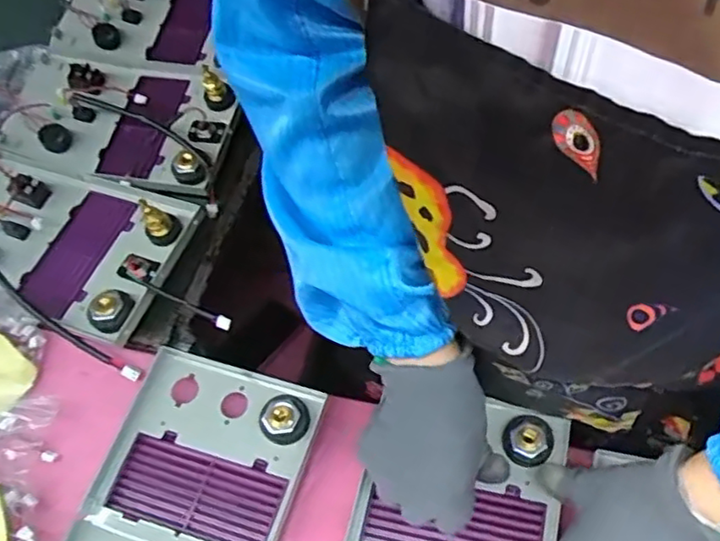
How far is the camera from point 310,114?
35.8 cm

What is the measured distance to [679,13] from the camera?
0.566ft

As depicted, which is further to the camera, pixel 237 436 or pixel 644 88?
pixel 237 436

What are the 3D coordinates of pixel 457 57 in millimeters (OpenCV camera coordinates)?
(36, -77, 237)

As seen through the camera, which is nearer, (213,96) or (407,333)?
(407,333)

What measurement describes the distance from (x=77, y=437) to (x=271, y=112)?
0.349 metres

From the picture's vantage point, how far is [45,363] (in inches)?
23.56

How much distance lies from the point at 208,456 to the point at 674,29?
0.457 m

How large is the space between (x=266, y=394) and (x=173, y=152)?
30.2cm

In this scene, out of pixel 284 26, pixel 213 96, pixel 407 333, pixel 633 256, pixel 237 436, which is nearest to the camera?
pixel 633 256

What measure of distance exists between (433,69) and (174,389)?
1.287 ft

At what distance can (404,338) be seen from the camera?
15.52 inches

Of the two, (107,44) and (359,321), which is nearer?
(359,321)

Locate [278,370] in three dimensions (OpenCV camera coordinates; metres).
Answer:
(-0.127, 0.160, 1.025)

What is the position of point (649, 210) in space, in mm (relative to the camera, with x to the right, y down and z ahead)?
(107, -22, 229)

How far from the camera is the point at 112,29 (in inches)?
30.92

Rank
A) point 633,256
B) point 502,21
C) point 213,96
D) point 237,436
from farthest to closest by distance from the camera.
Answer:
point 213,96, point 237,436, point 633,256, point 502,21

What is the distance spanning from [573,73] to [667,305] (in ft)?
0.368

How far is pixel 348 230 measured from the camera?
38.1 cm

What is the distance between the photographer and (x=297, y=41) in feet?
1.161

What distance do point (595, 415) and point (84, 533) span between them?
1.287 ft

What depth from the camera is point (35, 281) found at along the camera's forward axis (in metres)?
0.657

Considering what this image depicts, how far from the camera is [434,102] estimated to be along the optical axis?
0.256m
